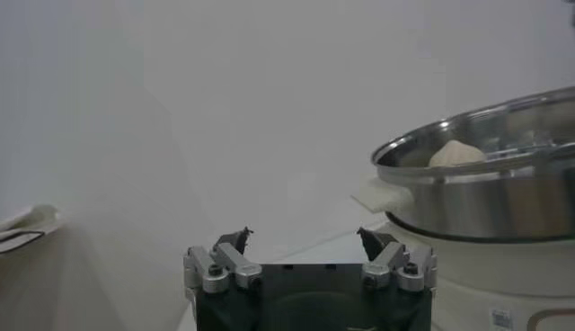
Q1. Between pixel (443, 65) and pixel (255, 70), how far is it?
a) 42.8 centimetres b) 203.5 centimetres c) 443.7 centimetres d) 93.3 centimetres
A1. a) 42.8 centimetres

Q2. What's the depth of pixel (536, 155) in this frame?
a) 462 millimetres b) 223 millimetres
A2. b) 223 millimetres

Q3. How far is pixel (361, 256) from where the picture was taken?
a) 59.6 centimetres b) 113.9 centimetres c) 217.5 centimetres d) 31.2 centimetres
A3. a) 59.6 centimetres

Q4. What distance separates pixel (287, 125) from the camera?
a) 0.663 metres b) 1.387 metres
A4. a) 0.663 metres

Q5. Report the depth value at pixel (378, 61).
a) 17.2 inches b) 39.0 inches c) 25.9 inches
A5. c) 25.9 inches

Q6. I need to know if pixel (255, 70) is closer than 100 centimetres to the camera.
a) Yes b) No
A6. a) Yes

